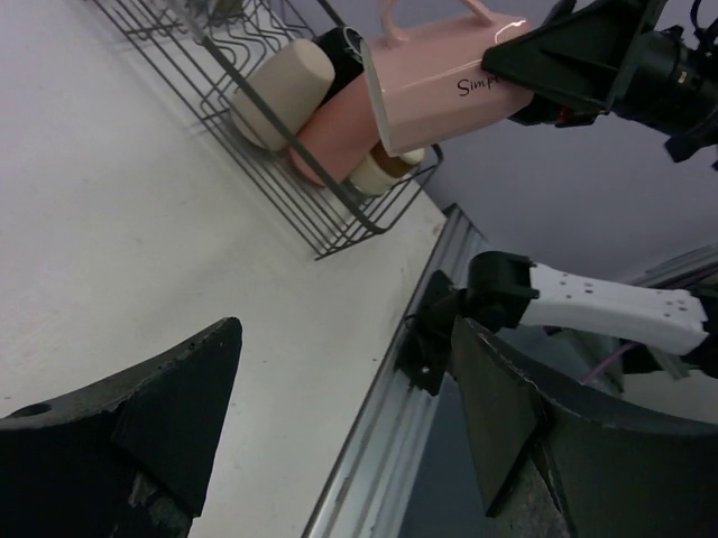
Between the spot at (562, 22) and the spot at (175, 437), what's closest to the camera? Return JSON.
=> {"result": "spot at (175, 437)"}
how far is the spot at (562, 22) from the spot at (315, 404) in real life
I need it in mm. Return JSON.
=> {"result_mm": 369}
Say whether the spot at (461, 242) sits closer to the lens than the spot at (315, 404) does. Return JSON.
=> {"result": false}
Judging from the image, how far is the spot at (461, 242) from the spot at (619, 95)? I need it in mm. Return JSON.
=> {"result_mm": 501}
